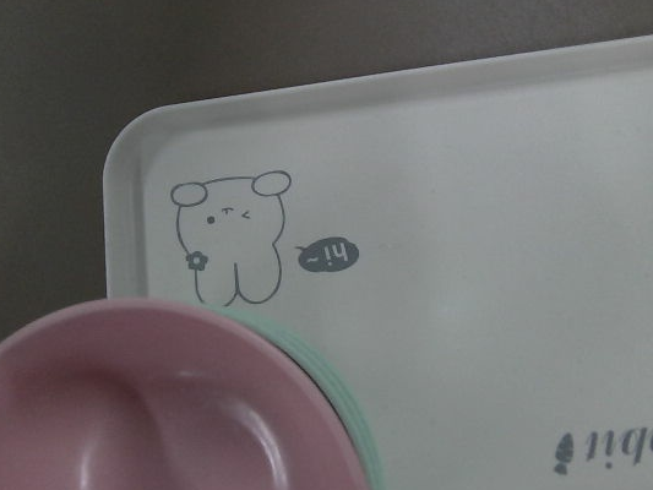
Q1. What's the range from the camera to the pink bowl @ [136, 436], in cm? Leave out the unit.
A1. 22

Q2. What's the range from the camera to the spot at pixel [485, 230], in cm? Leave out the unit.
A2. 26

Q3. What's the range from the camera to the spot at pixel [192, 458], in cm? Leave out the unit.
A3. 22

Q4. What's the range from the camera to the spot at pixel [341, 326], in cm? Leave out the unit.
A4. 26

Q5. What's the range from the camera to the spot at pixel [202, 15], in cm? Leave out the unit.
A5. 29

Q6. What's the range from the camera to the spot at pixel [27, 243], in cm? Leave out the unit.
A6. 28

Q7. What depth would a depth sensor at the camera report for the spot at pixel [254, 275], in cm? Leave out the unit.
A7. 27

